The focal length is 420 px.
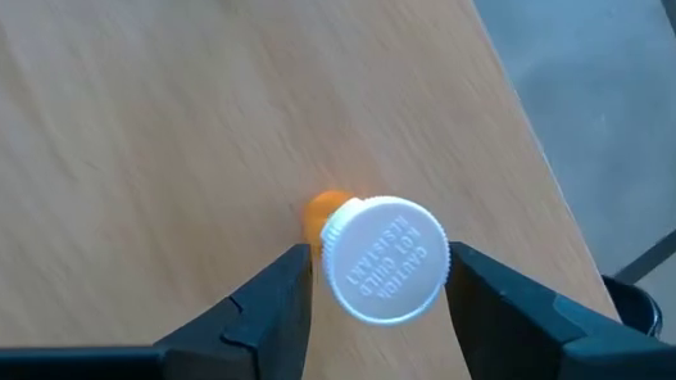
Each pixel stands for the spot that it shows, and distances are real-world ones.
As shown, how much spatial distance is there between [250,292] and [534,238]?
0.411 ft

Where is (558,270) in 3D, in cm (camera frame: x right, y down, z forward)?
(8.8, 3.2, 16.3)

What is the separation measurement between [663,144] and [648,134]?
0.068 metres

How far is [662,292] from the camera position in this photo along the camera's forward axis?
1278mm

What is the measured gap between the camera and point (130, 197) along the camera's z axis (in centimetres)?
13.0

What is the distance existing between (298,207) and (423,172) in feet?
0.154

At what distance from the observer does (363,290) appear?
0.087m

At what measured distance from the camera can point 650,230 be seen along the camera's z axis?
50.47 inches

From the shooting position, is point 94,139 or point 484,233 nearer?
point 94,139

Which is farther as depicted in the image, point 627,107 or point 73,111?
point 627,107

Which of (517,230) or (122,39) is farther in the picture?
(517,230)

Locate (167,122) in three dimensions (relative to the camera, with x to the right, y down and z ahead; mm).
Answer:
(-54, -21, 131)

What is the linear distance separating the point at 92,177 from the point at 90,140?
1.1cm

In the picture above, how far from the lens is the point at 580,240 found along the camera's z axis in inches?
6.50

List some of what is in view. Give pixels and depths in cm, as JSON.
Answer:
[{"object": "orange bottle", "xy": [382, 258], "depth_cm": 8.7}]

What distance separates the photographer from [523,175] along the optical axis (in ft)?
0.518

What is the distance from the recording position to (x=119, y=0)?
0.414ft

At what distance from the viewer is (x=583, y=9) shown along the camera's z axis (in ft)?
3.971
